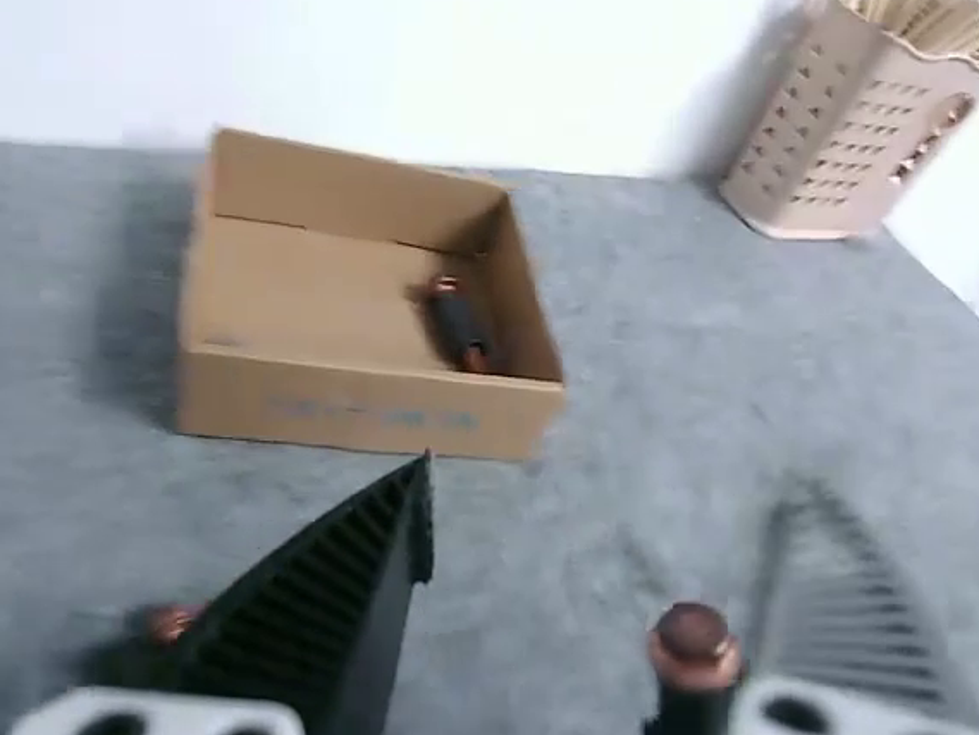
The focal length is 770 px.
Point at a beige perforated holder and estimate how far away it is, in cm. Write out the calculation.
Position in the image: (868, 98)
Opposite edges: (800, 238), (908, 46)
Size in the image = √((908 − 800)² + (238 − 46)²) = 220 px
Real size ≈ 15.2 cm
Distance from the camera = focal length × real size / size in the image = 770 × 15.2 / 220 = 53.2 cm
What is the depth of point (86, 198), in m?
0.389
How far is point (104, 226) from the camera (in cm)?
37.9
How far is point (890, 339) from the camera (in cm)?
53.5
